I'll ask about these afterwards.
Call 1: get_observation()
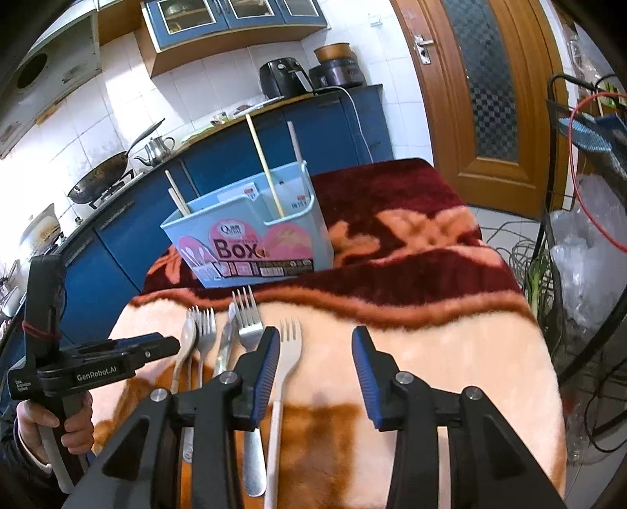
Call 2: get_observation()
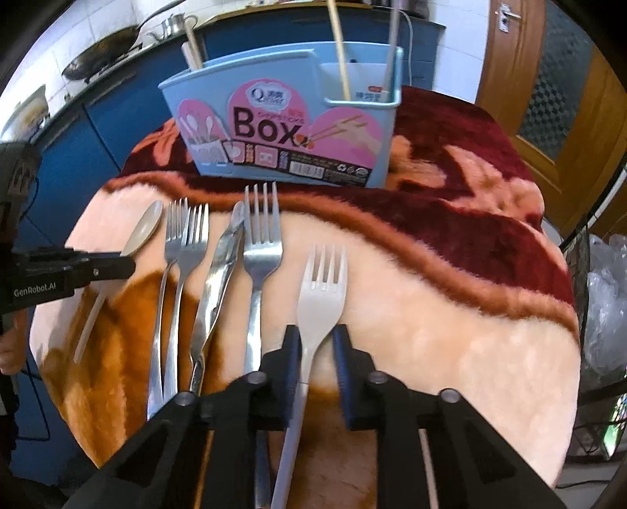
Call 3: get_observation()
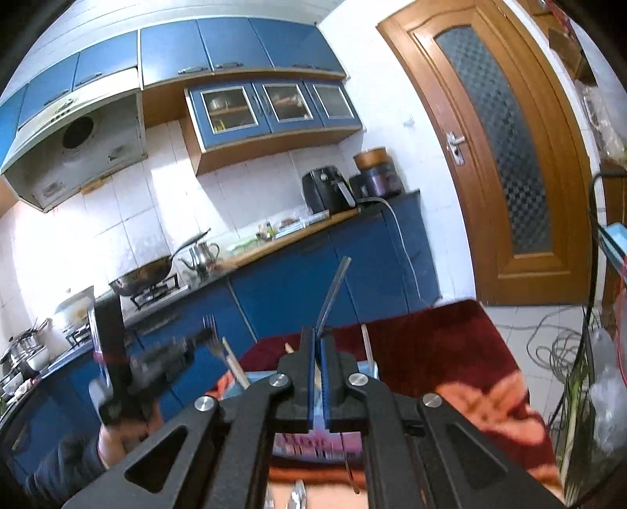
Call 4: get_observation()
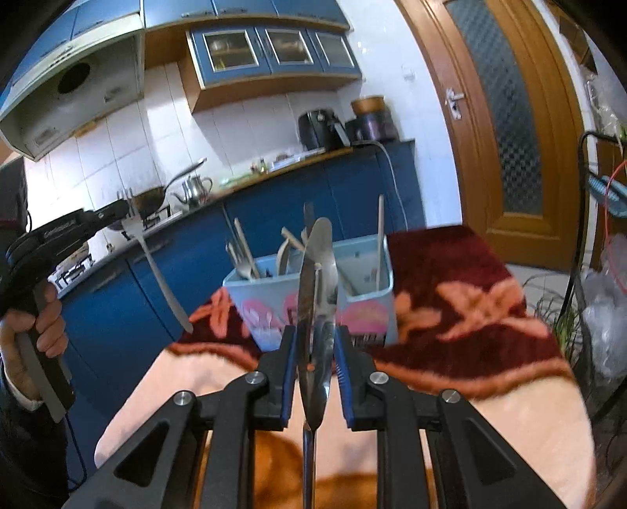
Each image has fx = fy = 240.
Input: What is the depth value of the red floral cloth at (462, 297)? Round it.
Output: Approximately 27 centimeters.
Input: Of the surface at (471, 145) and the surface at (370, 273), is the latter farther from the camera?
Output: Nope.
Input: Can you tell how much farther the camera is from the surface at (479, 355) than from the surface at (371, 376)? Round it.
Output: Approximately 11 centimeters.
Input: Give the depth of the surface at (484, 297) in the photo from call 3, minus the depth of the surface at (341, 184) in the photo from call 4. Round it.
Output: 16 centimeters.
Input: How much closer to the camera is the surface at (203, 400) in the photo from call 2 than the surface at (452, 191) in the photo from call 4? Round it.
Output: 121 centimeters.
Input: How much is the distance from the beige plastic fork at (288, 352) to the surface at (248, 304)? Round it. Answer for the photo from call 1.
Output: Approximately 8 centimeters.
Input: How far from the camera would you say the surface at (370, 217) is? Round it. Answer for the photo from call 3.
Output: Approximately 116 centimeters.
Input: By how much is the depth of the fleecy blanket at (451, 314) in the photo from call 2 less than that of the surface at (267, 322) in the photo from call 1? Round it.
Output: 11 centimeters.
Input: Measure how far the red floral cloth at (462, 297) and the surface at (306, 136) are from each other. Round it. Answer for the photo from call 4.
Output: Approximately 125 centimeters.
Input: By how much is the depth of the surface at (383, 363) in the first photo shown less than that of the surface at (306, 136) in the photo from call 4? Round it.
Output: 112 centimeters.
